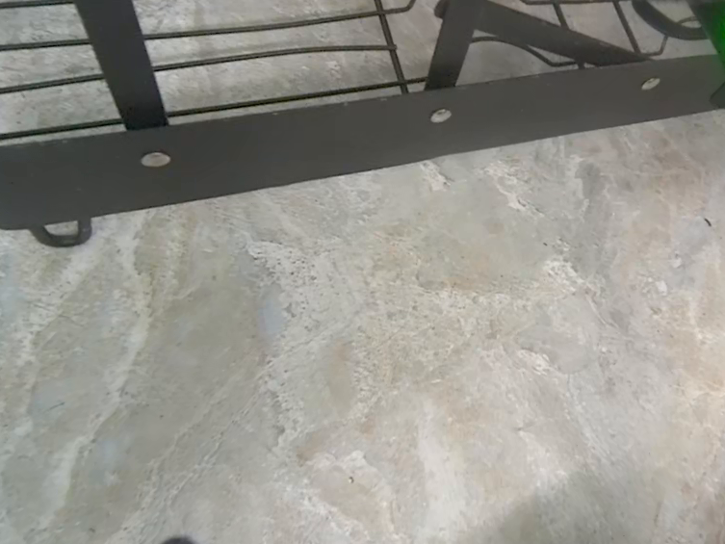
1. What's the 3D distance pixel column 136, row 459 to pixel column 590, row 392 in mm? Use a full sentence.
From pixel column 136, row 459 to pixel column 590, row 392 it is 172 millimetres.
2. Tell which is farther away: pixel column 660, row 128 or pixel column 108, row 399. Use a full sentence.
Comparing pixel column 660, row 128 with pixel column 108, row 399, the object at greater depth is pixel column 660, row 128.
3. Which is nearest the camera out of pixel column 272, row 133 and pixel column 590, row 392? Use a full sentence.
Between pixel column 272, row 133 and pixel column 590, row 392, the lens is nearest to pixel column 272, row 133.
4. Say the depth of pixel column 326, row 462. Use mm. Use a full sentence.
In this image, the depth of pixel column 326, row 462 is roughly 258 millimetres.
